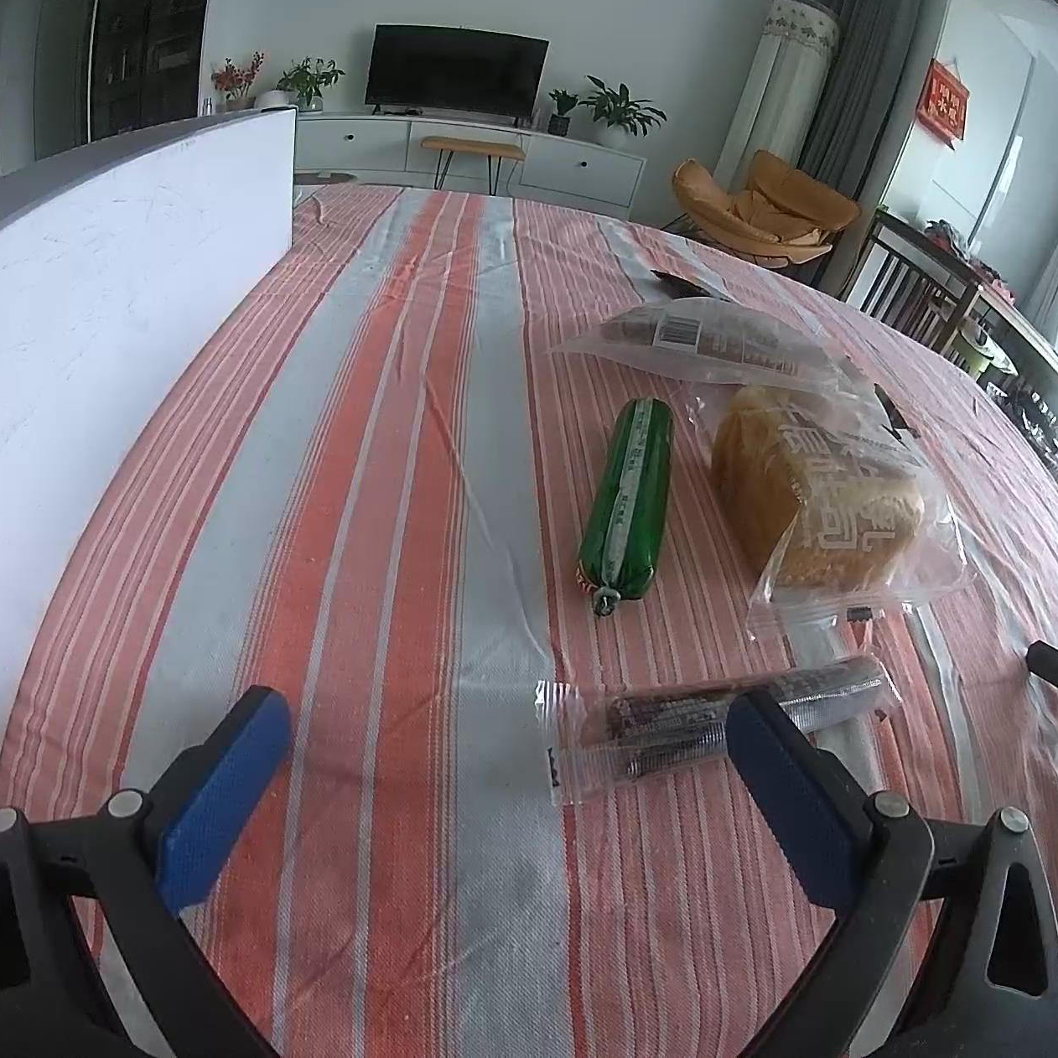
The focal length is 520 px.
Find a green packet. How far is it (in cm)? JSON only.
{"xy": [622, 541], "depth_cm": 15.0}
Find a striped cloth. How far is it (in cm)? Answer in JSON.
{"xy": [347, 515], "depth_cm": 15.6}
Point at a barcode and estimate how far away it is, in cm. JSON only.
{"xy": [677, 333], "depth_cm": 20.1}
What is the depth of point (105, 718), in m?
0.098
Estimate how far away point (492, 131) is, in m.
1.980
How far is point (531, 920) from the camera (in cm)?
9.4
